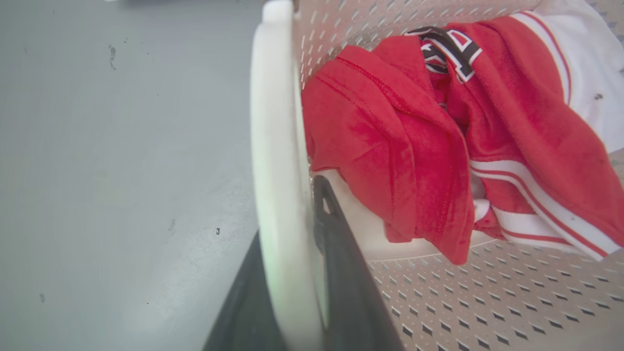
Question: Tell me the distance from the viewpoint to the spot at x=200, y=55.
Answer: 15.8 inches

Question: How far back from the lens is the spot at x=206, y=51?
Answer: 15.8 inches

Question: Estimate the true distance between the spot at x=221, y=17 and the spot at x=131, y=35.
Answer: 6.2 inches

